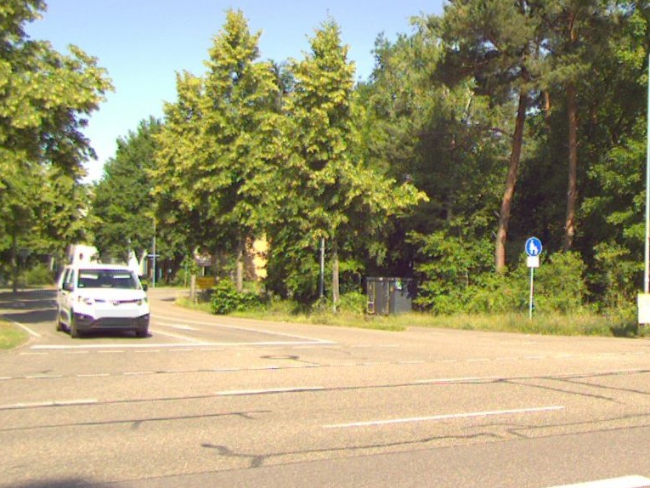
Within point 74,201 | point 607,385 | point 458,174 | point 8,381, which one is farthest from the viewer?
point 74,201

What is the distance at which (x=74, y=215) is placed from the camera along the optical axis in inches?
2948

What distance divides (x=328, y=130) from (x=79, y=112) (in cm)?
853

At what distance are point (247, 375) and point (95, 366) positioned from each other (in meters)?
2.94

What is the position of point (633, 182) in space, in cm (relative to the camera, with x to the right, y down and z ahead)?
(1101, -211, 2892)

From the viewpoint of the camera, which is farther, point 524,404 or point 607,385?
point 607,385

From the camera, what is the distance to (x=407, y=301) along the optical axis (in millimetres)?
37707

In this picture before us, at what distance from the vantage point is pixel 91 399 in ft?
32.5

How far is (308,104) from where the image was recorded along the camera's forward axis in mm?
29536

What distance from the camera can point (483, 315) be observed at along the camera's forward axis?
27.8 m

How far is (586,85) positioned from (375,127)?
11090 mm

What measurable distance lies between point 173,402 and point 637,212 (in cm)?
2253

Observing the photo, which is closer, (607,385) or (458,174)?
(607,385)

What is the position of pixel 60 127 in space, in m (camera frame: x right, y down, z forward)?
(-7.92, -3.37, 26.39)

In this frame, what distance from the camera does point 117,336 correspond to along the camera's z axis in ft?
63.9

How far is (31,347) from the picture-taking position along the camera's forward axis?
16874mm

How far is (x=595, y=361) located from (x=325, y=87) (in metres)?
19.2

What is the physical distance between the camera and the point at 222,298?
1603 inches

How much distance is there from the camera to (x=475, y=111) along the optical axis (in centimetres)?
4123

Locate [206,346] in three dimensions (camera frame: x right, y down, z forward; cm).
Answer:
(-235, 200, 1725)

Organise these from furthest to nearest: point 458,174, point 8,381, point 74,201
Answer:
point 74,201 → point 458,174 → point 8,381

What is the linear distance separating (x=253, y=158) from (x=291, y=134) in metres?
7.95

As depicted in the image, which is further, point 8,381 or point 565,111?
point 565,111
